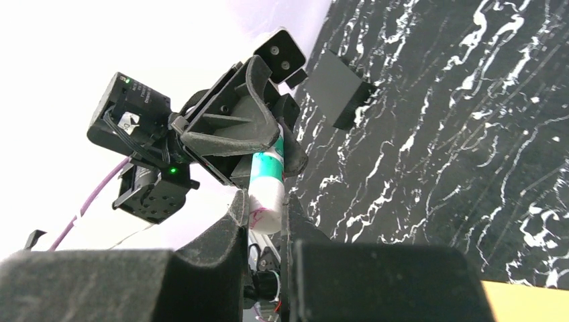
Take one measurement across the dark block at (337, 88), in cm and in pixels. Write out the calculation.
Actual size: about 9.7 cm
Endpoints: (320, 109), (352, 72)
Apparent size = sqrt((352 - 320)^2 + (109 - 72)^2) = 49 px
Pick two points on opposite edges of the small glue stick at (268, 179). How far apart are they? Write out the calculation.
Actual size: about 1.7 cm
Endpoints: (249, 179), (282, 179)
Apparent size = 282 - 249 = 33 px
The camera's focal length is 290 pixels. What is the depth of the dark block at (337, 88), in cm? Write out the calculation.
Depth = focal length * actual size / apparent size = 290 * 9.7 / 49 = 57.4 cm
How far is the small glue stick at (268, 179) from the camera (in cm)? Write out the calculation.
Depth = focal length * actual size / apparent size = 290 * 1.7 / 33 = 14.9 cm
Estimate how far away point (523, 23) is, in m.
0.33
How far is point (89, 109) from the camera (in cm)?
61.4
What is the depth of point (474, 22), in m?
0.38
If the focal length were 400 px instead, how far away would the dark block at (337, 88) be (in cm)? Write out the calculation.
Depth = focal length * actual size / apparent size = 400 * 9.7 / 49 = 79.2 cm
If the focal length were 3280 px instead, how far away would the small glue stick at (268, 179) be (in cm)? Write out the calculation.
Depth = focal length * actual size / apparent size = 3280 * 1.7 / 33 = 169.0 cm
